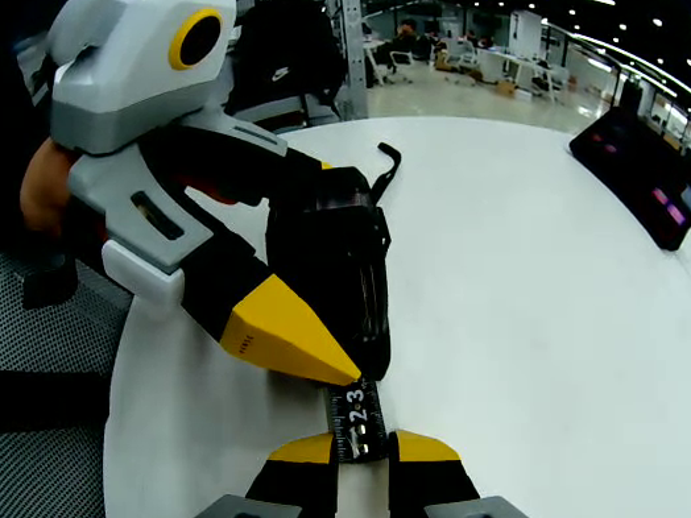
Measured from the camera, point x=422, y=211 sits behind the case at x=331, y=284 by 11 cm.
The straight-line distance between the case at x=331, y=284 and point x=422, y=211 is 14 cm.
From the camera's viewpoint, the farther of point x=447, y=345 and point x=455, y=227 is point x=455, y=227.
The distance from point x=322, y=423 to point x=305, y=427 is 1 cm.
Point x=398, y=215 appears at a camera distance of 22 cm.
